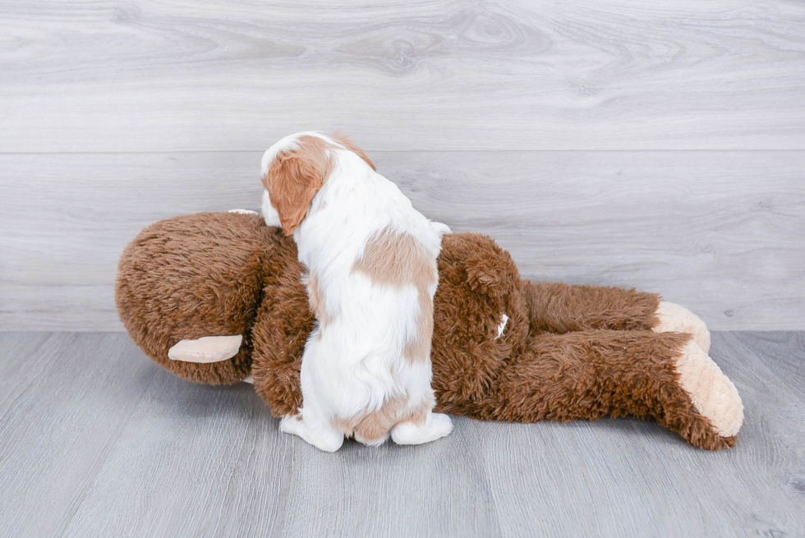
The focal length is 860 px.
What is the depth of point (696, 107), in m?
0.937
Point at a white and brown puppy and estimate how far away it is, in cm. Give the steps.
Location: (358, 294)
Edge pixels: (326, 136), (385, 439)
Size in pixels = √((385 - 326)² + (439 - 136)²) = 309 px
True size ≈ 27.6 cm
Distance from the camera = focal length × true size / size in pixels = 860 × 27.6 / 309 = 76.8 cm
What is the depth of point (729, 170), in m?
0.962
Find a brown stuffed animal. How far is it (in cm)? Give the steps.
Location: (476, 330)
Edge pixels: (121, 281), (732, 384)
Size in pixels = √((732 - 121)² + (384 - 281)²) = 620 px
True size ≈ 59.7 cm
Distance from the camera = focal length × true size / size in pixels = 860 × 59.7 / 620 = 82.8 cm
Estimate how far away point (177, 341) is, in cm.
83.0
